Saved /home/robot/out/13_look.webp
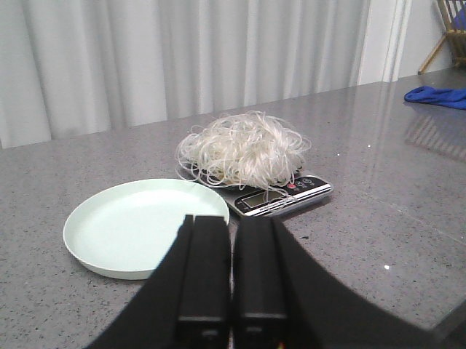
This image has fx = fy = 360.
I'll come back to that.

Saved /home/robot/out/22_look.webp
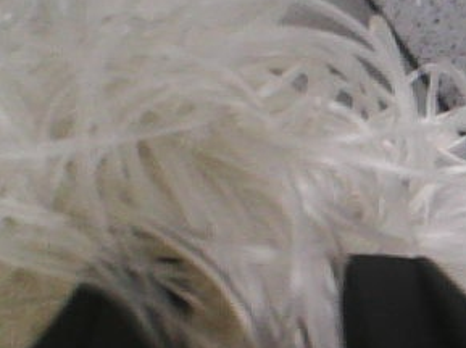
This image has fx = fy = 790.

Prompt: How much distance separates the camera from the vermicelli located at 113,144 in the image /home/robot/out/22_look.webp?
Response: Around 4.8 inches.

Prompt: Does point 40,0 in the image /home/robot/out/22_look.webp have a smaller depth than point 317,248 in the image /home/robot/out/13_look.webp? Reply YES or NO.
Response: YES.

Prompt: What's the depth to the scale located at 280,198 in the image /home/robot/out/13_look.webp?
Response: Around 17.7 inches.

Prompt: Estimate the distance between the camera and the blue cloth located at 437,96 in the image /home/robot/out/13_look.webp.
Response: Around 37.0 inches.

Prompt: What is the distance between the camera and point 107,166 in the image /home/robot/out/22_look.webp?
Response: Around 4.8 inches.

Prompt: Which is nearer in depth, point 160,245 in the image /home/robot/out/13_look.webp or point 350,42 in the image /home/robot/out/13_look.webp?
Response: Point 160,245 in the image /home/robot/out/13_look.webp.

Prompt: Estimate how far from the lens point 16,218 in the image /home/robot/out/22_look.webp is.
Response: Around 4.8 inches.

